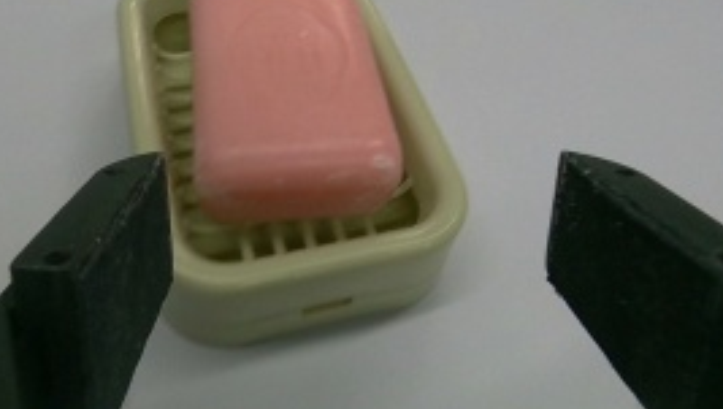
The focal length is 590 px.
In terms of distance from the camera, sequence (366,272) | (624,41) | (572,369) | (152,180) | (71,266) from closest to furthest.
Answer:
(71,266) < (152,180) < (366,272) < (572,369) < (624,41)

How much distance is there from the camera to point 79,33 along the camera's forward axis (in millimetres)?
208

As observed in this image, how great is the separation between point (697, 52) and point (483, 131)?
11.9 centimetres

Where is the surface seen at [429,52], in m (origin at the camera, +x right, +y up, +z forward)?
(0.027, 0.061, 0.235)

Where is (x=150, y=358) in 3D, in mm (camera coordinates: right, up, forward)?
(-55, -40, 150)

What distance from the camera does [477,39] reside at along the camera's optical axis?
0.805 ft

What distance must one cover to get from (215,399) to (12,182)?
92 millimetres

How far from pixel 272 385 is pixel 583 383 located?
84 mm

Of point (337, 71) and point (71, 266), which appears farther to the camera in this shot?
point (337, 71)

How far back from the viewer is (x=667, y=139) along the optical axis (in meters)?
0.23

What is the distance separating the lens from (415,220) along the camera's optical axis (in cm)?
16.7

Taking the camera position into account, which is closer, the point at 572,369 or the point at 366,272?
the point at 366,272

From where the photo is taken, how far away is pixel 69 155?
0.586 ft

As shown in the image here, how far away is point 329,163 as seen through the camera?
145 mm

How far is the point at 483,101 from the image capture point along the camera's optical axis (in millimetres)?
225

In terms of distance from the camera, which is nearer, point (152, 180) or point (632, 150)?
point (152, 180)

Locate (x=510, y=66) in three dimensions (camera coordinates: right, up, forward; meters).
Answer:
(0.059, 0.056, 0.239)

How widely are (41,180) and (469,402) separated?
140mm

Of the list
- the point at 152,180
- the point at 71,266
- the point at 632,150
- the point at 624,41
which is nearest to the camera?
the point at 71,266

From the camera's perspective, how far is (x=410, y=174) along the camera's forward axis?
6.72 inches

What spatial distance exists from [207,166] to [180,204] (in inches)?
0.58

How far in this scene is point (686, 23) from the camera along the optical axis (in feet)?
0.91

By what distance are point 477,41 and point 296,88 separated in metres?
0.12
